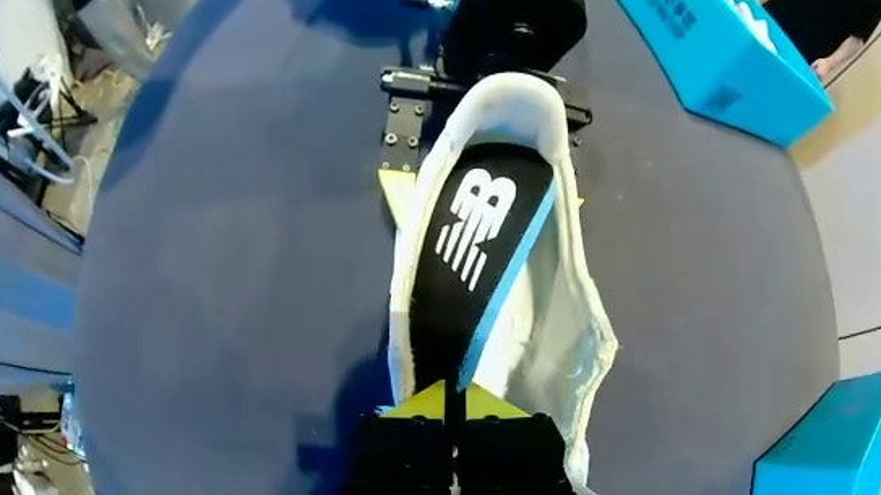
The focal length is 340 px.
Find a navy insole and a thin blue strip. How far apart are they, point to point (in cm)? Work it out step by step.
Navy insole: pixel (494, 205), depth ≈ 13.0 cm
Thin blue strip: pixel (549, 205), depth ≈ 12.9 cm
Offset in the image plane ≈ 2.2 cm
Depth offset = 13.0 − 12.9 = 0.1 cm
Total distance = √(offset in the image plane² + depth offset²) = √(2.2² + 0.1²) = 2.2 cm
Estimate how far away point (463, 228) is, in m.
0.129
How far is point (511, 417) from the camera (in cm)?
9.0
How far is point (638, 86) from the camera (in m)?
0.311
